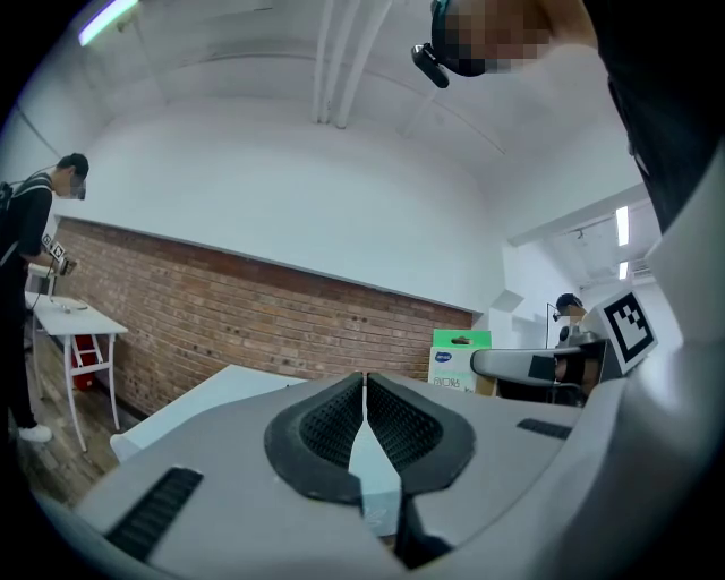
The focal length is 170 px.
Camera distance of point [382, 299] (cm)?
roughly 120.9cm
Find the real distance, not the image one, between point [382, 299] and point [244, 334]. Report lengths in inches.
roughly 36.8in
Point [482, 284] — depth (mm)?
roughly 1396mm
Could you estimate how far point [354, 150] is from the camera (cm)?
roughly 118.2cm
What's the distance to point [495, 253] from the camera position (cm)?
roughly 133.7cm
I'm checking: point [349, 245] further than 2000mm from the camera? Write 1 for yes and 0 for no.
0
